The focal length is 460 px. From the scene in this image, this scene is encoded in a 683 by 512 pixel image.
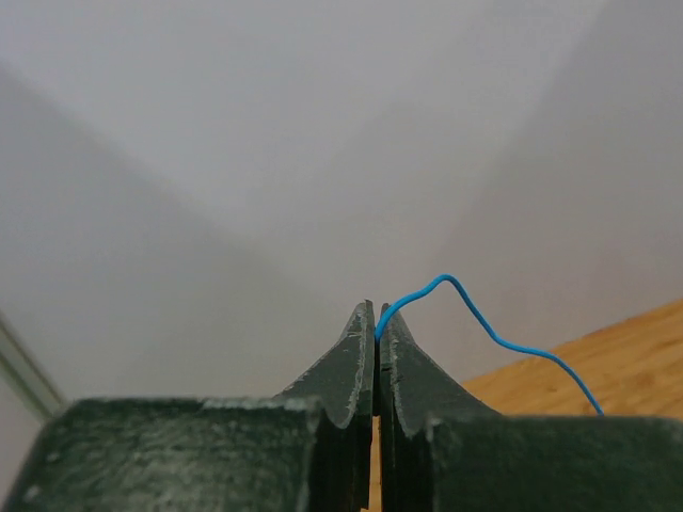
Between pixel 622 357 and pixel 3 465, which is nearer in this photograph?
pixel 3 465

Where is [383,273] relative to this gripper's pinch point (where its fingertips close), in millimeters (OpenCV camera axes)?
(54, 8, 558)

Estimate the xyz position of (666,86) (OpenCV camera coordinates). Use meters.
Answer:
(0.500, -0.261, 0.664)

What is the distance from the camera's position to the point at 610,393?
752mm

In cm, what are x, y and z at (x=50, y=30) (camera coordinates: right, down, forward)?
(-28.8, -22.5, 48.4)

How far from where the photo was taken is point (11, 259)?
0.580m

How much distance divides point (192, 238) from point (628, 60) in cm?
66.1

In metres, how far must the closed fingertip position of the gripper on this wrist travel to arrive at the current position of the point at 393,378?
0.060

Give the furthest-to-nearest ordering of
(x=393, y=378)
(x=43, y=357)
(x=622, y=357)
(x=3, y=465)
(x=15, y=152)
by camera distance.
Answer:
1. (x=622, y=357)
2. (x=43, y=357)
3. (x=3, y=465)
4. (x=15, y=152)
5. (x=393, y=378)

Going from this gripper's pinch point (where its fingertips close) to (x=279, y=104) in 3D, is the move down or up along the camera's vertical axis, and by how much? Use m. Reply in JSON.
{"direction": "up", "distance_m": 0.202}

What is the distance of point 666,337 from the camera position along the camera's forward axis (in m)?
0.824

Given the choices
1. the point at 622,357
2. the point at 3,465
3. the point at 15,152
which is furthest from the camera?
the point at 622,357

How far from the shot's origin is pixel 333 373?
89 millimetres

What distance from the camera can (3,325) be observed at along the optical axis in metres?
0.609

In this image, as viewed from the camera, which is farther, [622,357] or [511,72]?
[622,357]

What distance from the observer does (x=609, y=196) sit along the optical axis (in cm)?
73.6

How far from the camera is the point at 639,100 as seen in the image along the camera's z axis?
2.186ft

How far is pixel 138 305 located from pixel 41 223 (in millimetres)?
151

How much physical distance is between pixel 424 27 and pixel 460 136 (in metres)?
0.150

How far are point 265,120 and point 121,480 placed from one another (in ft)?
1.873

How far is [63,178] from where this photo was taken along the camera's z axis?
1.808ft

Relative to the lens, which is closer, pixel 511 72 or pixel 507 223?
pixel 511 72

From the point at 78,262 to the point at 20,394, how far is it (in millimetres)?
194

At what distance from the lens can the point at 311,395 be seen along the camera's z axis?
79 mm

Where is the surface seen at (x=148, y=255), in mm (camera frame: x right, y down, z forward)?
(-246, -1, 616)

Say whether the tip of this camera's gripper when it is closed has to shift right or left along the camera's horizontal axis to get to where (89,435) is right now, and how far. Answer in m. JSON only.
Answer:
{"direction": "left", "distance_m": 0.030}

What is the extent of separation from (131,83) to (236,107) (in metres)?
0.110
